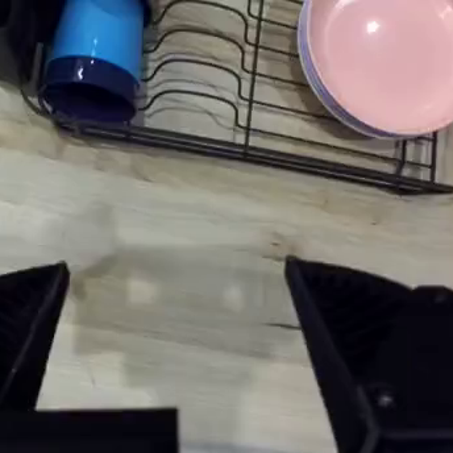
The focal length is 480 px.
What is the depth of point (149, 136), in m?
0.41
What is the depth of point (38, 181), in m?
0.42
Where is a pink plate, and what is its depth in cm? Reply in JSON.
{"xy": [397, 50], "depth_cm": 44.0}
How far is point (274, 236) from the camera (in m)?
0.45
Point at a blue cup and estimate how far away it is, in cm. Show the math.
Position in the image: (92, 73)
Opposite edges: (50, 55), (140, 62)
Apparent size = sqrt((140 - 50)^2 + (62 - 55)^2) = 90 px
Real size ≈ 6.5 cm
Distance from the camera = focal length * real size / apparent size = 480 * 6.5 / 90 = 34.7 cm
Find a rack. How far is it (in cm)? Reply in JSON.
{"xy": [231, 107], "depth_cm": 45.1}
